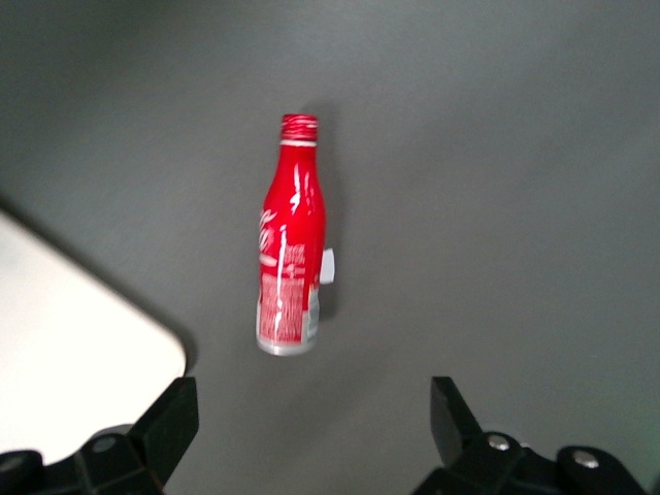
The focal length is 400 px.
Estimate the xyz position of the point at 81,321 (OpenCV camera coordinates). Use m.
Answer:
(-0.225, 0.065, 0.350)

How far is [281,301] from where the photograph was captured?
0.304 meters

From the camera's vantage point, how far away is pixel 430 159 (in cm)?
33.8

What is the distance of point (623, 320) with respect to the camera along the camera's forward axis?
1.283 ft

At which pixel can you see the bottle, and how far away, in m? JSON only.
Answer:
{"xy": [290, 270], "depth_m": 0.298}

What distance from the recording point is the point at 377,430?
1.322ft

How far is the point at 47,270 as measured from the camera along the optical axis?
33.7 cm

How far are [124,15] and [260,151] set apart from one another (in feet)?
0.456

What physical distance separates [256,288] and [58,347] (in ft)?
0.614

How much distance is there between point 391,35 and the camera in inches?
12.26

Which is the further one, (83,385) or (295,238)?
(83,385)

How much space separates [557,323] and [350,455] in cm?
24.7

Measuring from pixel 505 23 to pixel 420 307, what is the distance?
0.249m

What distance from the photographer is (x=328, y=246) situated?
35.1 centimetres

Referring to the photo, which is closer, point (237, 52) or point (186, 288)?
point (237, 52)

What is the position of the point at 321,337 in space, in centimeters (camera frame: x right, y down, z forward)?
(-1.3, 8.4, 37.3)

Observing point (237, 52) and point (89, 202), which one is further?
point (89, 202)

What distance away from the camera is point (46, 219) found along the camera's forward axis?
0.328 m
